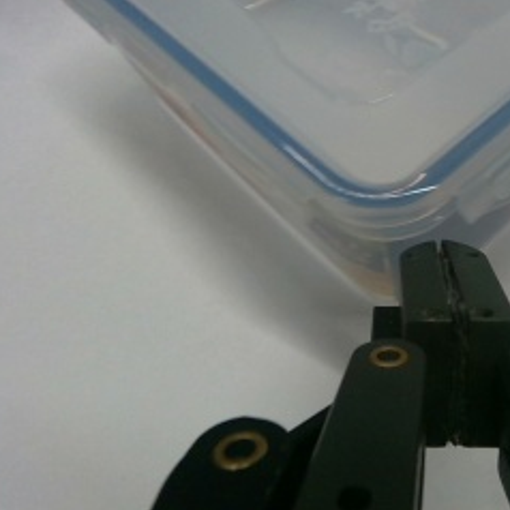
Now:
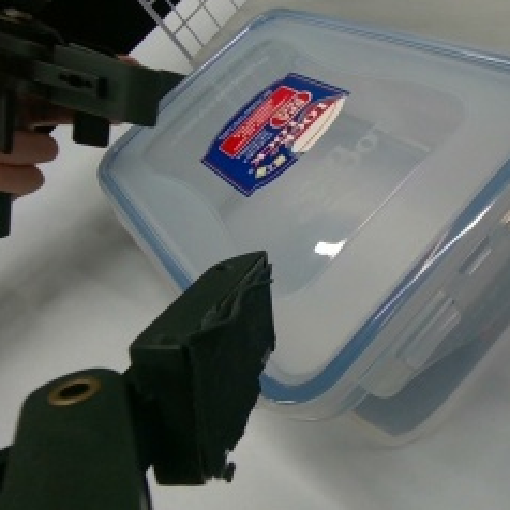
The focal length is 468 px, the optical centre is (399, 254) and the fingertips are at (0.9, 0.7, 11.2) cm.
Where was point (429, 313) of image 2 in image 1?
out of view
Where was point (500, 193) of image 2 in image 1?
out of view
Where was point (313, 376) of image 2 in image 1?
[405, 183]
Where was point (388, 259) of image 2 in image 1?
[485, 83]
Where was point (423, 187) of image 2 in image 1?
out of view
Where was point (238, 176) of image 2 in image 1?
out of view
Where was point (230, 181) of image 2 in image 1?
out of view
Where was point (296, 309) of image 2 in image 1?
[376, 118]
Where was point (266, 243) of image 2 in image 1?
[322, 48]
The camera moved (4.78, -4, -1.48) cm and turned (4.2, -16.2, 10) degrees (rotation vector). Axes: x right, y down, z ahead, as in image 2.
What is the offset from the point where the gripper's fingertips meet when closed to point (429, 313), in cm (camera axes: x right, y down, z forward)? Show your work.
In image 1: out of view, so can't triangulate
Depth ≈ 11.4 cm
Right of the camera = (x − centre x) × depth / focal length = (429 − 399) × 11.4 / 468 = 0.7 cm
Down from the camera = (y − centre y) × depth / focal length = (313 − 254) × 11.4 / 468 = 1.4 cm
From the fingertips = (right, down, depth) − fingertips = (0.7, 1.4, 11.4) − (0.9, 0.7, 11.2) = (-0.2, 0.7, 0.2) cm
Between the fingers? yes
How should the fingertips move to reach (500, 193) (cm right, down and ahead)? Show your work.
In image 1: out of view, so can't triangulate
Depth ≈ 11.8 cm
Right of the camera = (x − centre x) × depth / focal length = (500 − 399) × 11.8 / 468 = 2.5 cm
Down from the camera = (y − centre y) × depth / focal length = (193 − 254) × 11.8 / 468 = -1.5 cm
From the fingertips = (right, down, depth) − fingertips = (2.5, -1.5, 11.8) − (0.9, 0.7, 11.2) = (1.6, -2.2, 0.6) cm
Between the fingers? no
